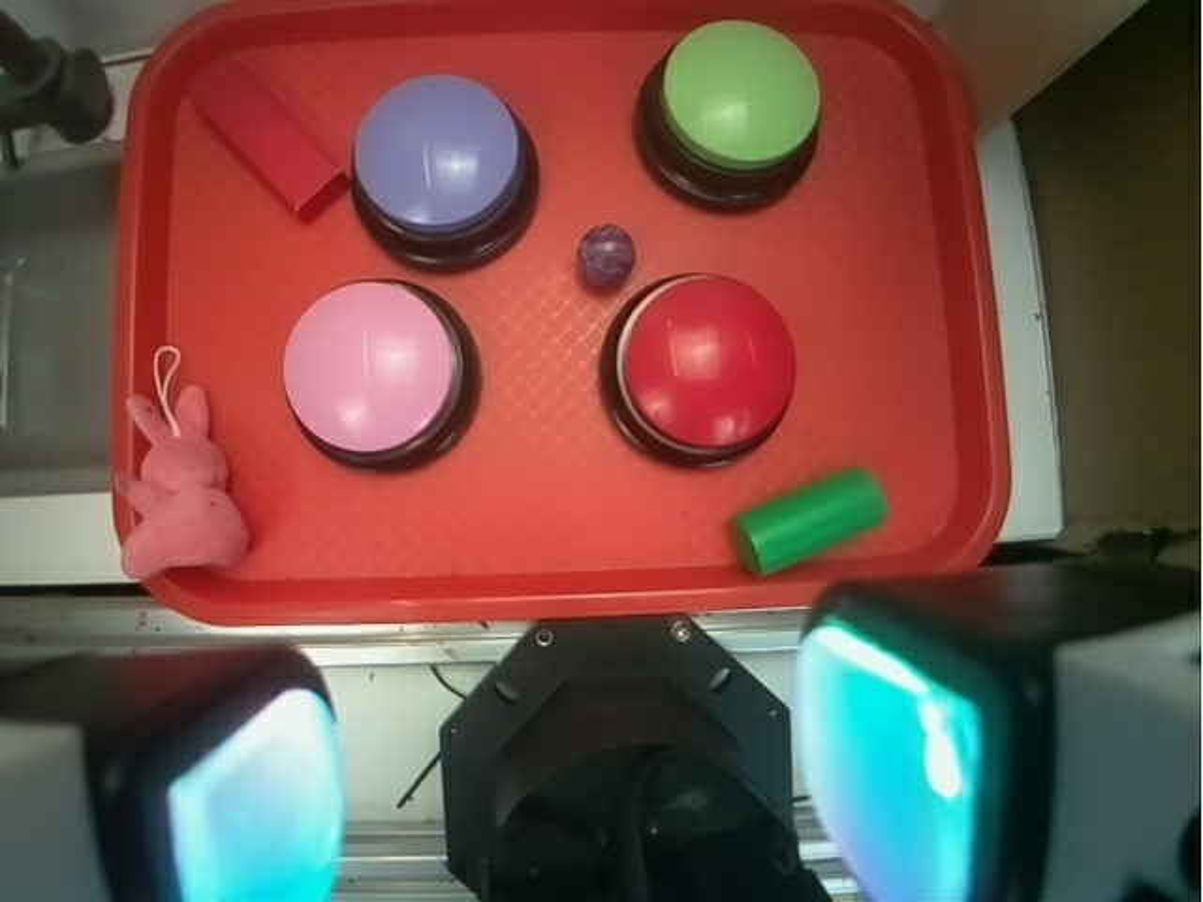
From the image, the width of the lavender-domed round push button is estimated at 7.8 cm.
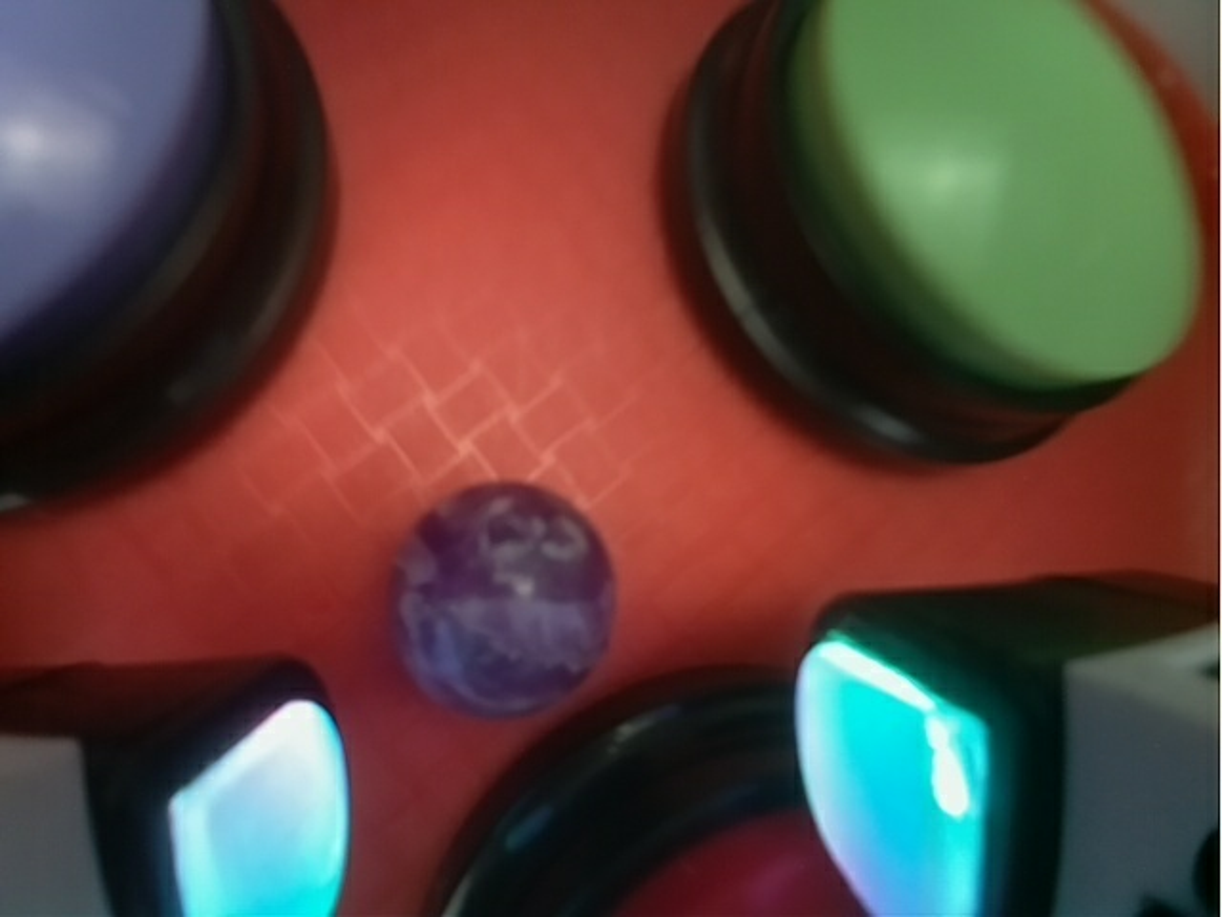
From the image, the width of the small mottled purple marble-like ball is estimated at 2.3 cm.
